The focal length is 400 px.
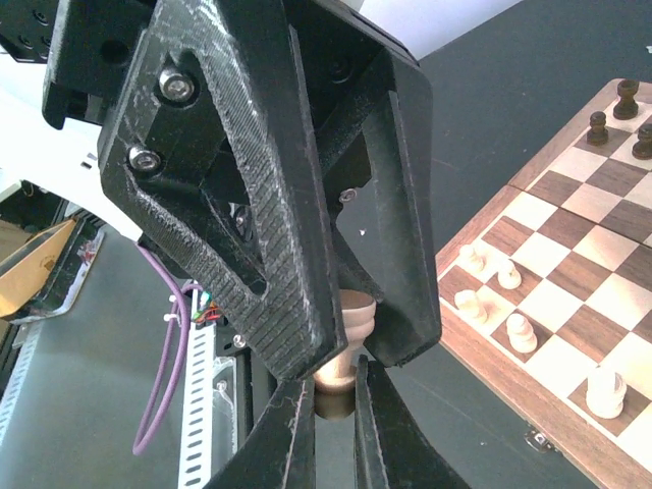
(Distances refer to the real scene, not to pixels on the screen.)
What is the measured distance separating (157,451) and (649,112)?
555mm

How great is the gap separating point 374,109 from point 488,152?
35.4 cm

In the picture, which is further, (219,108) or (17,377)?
(17,377)

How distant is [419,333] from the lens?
0.08 metres

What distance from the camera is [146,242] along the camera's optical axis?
379mm

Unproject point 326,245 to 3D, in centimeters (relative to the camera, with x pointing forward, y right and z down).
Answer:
(6.9, 0.1, 0.0)

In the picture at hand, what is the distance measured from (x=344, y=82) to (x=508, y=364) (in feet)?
0.80

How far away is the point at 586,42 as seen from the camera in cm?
43.1

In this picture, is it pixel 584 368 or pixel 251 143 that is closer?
pixel 251 143

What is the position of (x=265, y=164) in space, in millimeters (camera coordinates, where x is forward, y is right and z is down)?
(69, -10, -14)

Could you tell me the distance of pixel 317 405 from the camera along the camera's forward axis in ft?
0.28

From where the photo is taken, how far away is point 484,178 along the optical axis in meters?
0.40

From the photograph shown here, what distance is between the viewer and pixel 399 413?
0.217 ft

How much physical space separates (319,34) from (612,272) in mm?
278

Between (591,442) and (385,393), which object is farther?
(591,442)

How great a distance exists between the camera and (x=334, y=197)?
13.0 centimetres

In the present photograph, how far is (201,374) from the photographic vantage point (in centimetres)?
43.8
